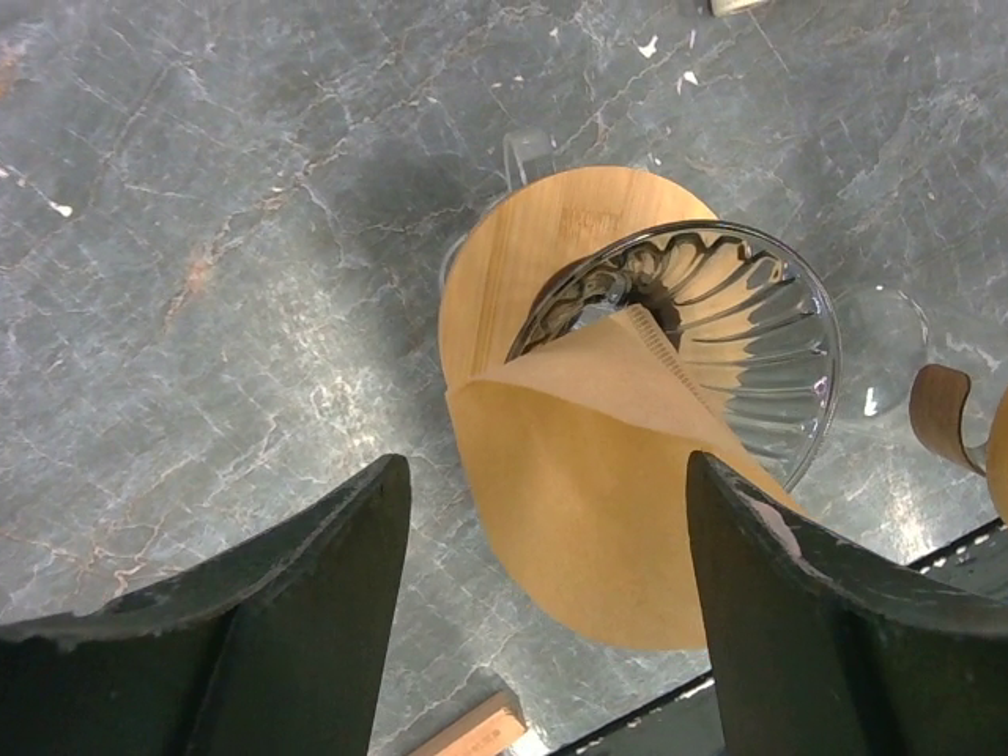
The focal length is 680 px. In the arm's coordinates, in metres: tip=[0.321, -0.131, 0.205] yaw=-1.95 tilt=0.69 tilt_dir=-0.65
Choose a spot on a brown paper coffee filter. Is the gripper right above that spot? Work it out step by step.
Brown paper coffee filter: pixel (559, 504)
Spot straight below the gripper: (486, 373)
Error right in the image ≈ 0.010 m
Error up in the image ≈ -0.023 m
Image right, in the arm's axes = (cos(yaw), sin(yaw)) = (cos(-1.95), sin(-1.95)) = (-0.370, -0.929)
Image up, in the arm's axes = (-sin(yaw), cos(yaw)) = (0.929, -0.370)
Move = error right * image right + error up * image up = 0.010 * (-0.370, -0.929) + (-0.023) * (0.929, -0.370) = (-0.025, -0.001) m
Goal = tip + move = (0.321, -0.131) + (-0.025, -0.001) = (0.296, -0.132) m
Distance to move = sqrt((-0.025)^2 + (-0.001)^2) = 0.025 m
Lined up (within 0.02 m)? 0.025 >= 0.02, so no
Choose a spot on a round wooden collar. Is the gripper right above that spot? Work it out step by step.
Round wooden collar: pixel (586, 205)
Spot straight below the gripper: (486, 373)
Error right in the image ≈ 0.037 m
Error up in the image ≈ 0.058 m
Image right, in the arm's axes = (cos(yaw), sin(yaw)) = (cos(-1.95), sin(-1.95)) = (-0.370, -0.929)
Image up, in the arm's axes = (-sin(yaw), cos(yaw)) = (0.929, -0.370)
Move = error right * image right + error up * image up = 0.037 * (-0.370, -0.929) + 0.058 * (0.929, -0.370) = (0.040, -0.056) m
Goal = tip + move = (0.321, -0.131) + (0.040, -0.056) = (0.361, -0.187) m
Distance to move = sqrt(0.040^2 + (-0.056)^2) = 0.069 m
Lined up (within 0.02 m)? 0.069 >= 0.02, so no
